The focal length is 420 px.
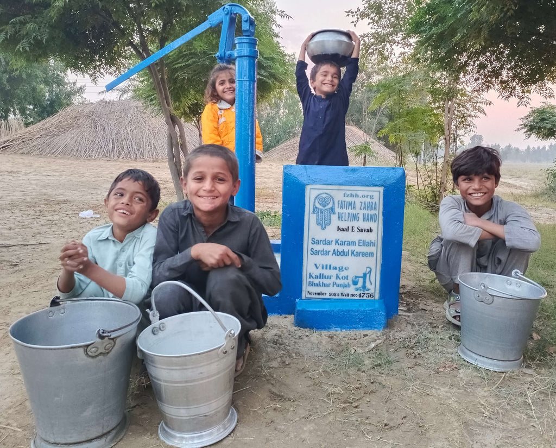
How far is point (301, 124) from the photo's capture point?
107ft

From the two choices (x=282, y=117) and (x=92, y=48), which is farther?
(x=282, y=117)

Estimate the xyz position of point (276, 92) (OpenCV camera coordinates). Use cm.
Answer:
(-3, -231, 742)

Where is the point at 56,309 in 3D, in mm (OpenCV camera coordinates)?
(-943, 365, 1806)

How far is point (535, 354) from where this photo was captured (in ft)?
7.86

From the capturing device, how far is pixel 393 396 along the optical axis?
2.06 metres

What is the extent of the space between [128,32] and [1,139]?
18100mm

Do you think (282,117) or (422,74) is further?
(282,117)

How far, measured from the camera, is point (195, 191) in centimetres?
203

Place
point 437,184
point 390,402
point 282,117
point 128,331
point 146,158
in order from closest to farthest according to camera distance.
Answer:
point 128,331, point 390,402, point 437,184, point 146,158, point 282,117

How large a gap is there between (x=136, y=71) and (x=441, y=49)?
365 cm

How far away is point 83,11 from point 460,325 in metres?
5.20

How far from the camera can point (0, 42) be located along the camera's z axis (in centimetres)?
512

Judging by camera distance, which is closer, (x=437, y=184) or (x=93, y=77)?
(x=93, y=77)

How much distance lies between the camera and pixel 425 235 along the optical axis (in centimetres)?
559

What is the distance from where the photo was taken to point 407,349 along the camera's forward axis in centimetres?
252

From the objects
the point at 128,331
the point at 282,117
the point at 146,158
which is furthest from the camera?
the point at 282,117

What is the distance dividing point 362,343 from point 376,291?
40cm

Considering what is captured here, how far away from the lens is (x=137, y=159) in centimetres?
1925

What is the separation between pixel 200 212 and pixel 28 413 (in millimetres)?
1188

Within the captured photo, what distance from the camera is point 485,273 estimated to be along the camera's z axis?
2502mm

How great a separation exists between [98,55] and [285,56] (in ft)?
9.89

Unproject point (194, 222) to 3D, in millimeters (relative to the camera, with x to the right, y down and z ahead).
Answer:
(-425, -8, 2150)
